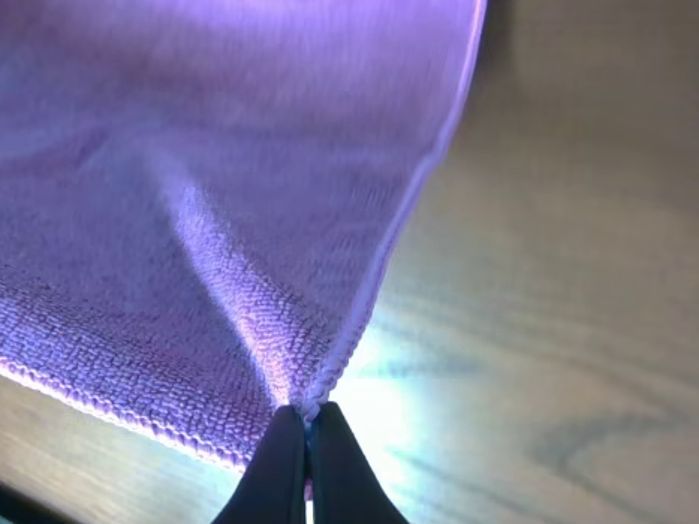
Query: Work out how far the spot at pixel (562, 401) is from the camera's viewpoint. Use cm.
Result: 23.9
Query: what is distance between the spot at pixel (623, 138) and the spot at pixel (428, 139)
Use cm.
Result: 8.2
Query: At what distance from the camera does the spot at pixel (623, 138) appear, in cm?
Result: 22.0
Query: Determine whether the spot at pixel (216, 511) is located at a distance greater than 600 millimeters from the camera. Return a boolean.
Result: False
